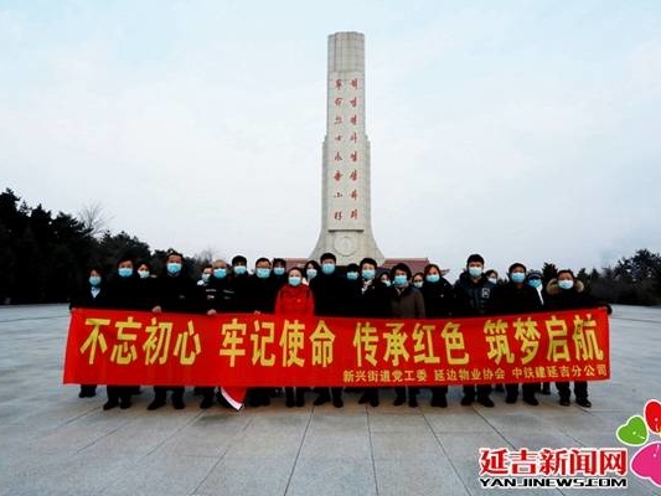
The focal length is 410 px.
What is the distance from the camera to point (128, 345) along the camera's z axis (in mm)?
4550

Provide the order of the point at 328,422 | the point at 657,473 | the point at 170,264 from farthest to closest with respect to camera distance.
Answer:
1. the point at 170,264
2. the point at 328,422
3. the point at 657,473

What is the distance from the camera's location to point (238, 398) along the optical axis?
4.36 metres

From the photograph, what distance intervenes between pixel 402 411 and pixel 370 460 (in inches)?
52.2

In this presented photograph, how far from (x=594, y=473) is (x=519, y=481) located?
597 millimetres

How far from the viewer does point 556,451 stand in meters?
3.06

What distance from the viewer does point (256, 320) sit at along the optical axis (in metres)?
4.55

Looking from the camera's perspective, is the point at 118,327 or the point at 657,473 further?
the point at 118,327

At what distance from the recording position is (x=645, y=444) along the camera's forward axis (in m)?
3.31

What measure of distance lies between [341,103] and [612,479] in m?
21.3

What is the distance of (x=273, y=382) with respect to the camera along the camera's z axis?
173 inches

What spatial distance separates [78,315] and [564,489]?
4794 mm

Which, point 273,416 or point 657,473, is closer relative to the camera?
point 657,473

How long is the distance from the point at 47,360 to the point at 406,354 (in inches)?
263

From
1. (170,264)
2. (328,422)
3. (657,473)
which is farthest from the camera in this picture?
(170,264)

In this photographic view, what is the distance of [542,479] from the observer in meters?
2.77

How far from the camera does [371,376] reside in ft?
14.6

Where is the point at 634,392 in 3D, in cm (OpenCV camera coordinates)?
(383, 182, 505)

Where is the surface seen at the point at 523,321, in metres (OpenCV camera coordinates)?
(2.18, 0.83, 4.54)

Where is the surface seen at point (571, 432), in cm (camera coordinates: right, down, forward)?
(219, 168, 366)

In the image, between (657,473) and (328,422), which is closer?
(657,473)

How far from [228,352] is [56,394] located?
2417mm

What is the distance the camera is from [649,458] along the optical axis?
2951mm
